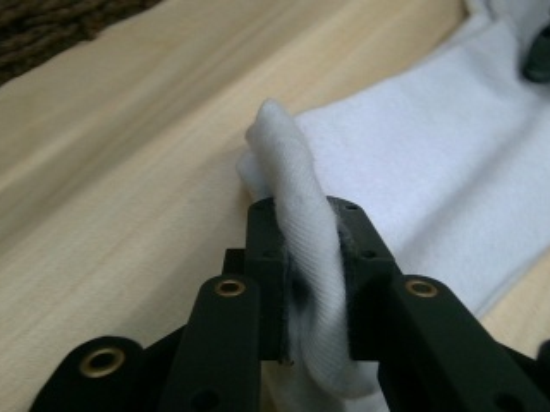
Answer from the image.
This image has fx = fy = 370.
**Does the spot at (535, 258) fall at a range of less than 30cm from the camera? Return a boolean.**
True

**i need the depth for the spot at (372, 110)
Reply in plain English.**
The range from the camera to the spot at (372, 110) is 12.3cm.

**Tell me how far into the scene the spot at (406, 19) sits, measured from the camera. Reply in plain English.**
The depth at the spot at (406, 19) is 16.3cm.

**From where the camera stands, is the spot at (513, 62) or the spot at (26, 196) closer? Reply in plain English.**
The nearer to the camera, of the spot at (513, 62) and the spot at (26, 196), is the spot at (26, 196).

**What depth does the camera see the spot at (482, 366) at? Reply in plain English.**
The z-distance from the camera to the spot at (482, 366) is 5.1cm.

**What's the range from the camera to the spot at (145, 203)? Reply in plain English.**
The spot at (145, 203) is at a depth of 11.7cm.

